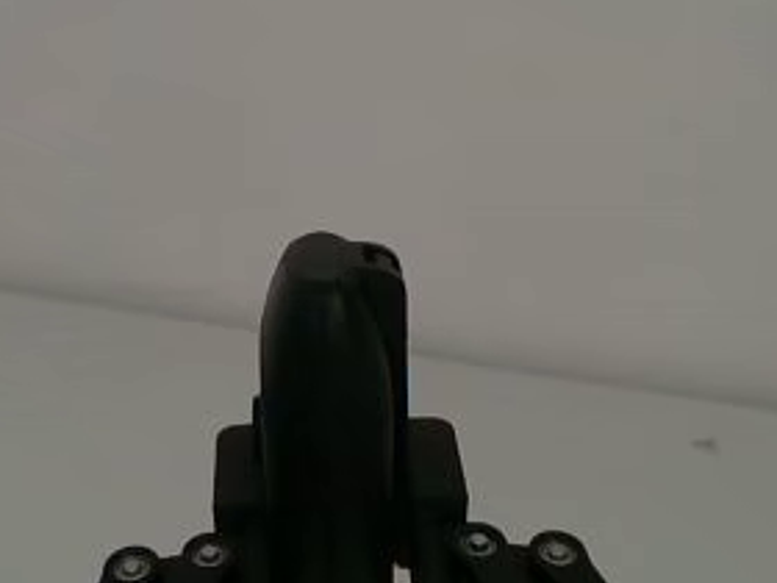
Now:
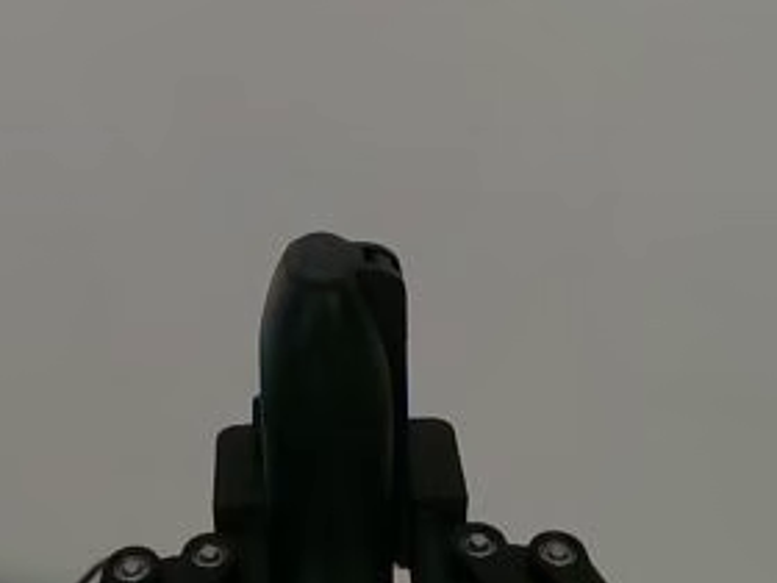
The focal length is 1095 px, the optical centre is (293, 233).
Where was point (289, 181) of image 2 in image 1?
out of view
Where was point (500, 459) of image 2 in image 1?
[303, 64]
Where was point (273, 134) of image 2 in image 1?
out of view
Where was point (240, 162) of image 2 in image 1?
out of view
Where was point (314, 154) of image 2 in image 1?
out of view
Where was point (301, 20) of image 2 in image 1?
out of view
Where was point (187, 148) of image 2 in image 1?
out of view
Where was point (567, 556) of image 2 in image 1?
on the gripper
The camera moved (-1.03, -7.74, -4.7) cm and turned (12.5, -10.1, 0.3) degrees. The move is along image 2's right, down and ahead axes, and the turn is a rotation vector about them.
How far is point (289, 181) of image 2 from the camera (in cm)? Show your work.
Match in image 1: out of view, so can't triangulate
Depth by eye ≈ 53.5 cm
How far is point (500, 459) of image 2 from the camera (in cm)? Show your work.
Match in image 1: (303, 64)
Lens distortion: small
Corrected for the turn = (303, 64) rotated by (-12.5, 10.1, -0.3) degrees = (498, 304)
Shift in y = 304 − 459 = -155 px
Pixels from centre = 304 − 233 = 71 px
Depth = (focal length × move down − pixels from centre × move ahead) / shift = (1095 × (-7.74) − 71 × (-4.7)) / (-155) = (-8475.3 − (-333.7)) / (-155) = -8141.6 / (-155) = 52.5 cm
